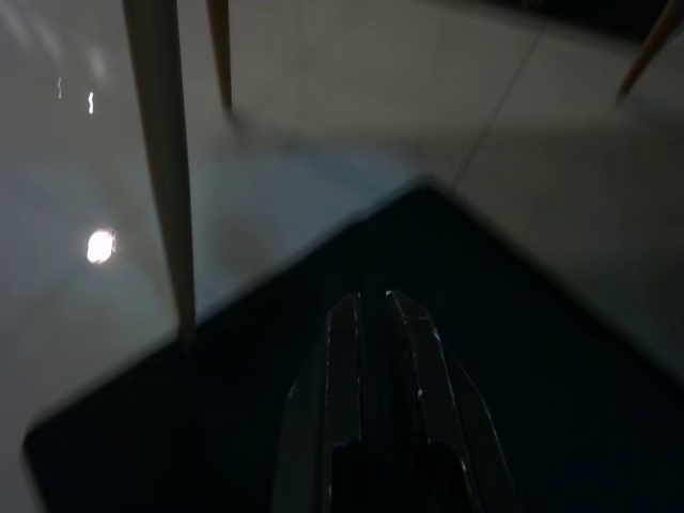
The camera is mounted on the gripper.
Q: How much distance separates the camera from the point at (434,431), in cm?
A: About 6.9 centimetres.
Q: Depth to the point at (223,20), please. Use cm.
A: The depth is 90.7 centimetres.
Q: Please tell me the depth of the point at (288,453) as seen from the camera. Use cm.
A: Looks like 6.6 centimetres.
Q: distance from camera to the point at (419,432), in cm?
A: I'd say 7.0 centimetres.
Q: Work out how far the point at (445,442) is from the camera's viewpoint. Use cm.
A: That's 6.7 centimetres.
